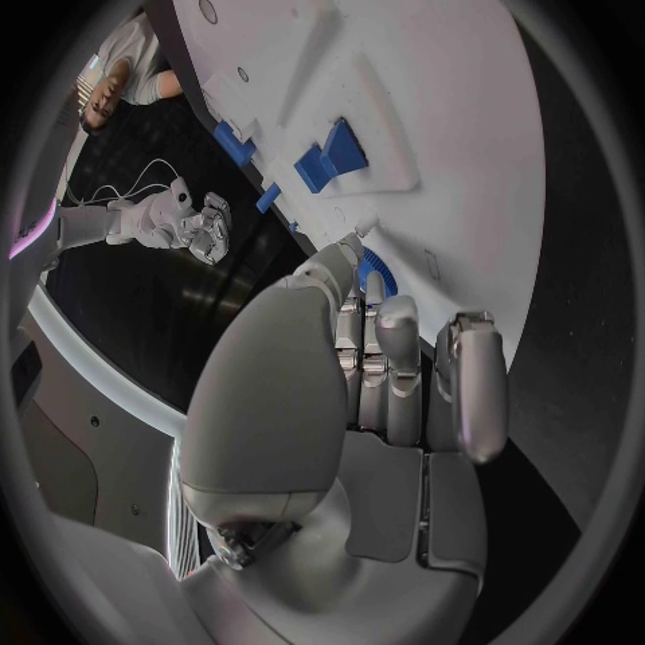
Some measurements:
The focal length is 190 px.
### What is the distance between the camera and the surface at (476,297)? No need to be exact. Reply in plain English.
About 81 mm from the camera.

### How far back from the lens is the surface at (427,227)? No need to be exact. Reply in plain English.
Close to 83 mm.

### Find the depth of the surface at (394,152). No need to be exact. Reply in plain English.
About 59 mm.

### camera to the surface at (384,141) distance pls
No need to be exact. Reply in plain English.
57 mm from the camera.

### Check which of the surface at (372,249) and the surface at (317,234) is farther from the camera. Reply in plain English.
The surface at (317,234) is the more distant one.

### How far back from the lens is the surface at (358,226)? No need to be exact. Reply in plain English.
Approximately 118 mm.

